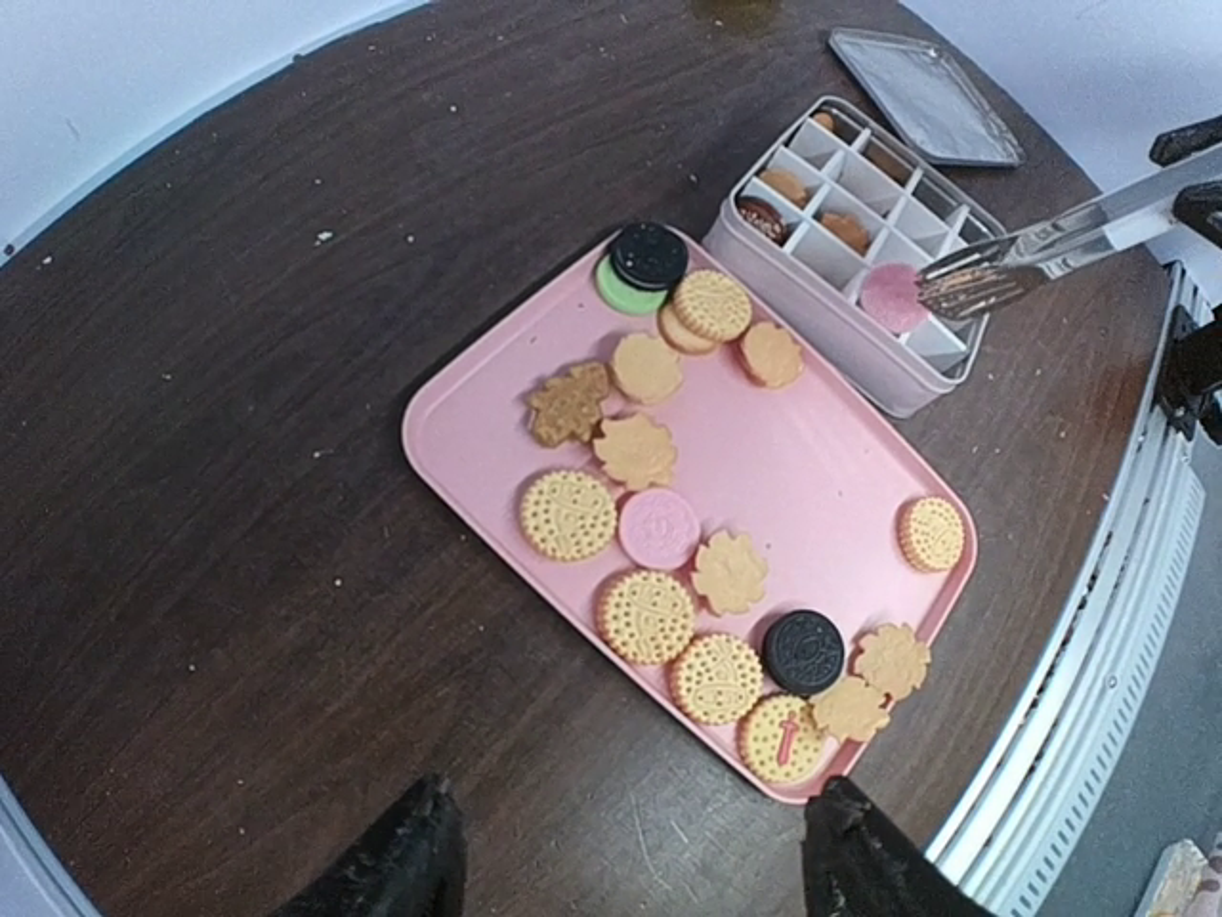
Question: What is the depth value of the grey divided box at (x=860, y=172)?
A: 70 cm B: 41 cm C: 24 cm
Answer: B

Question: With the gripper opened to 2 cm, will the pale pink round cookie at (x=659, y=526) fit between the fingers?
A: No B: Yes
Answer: A

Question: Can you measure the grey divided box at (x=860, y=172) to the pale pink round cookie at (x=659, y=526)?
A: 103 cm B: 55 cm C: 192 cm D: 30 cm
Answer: D

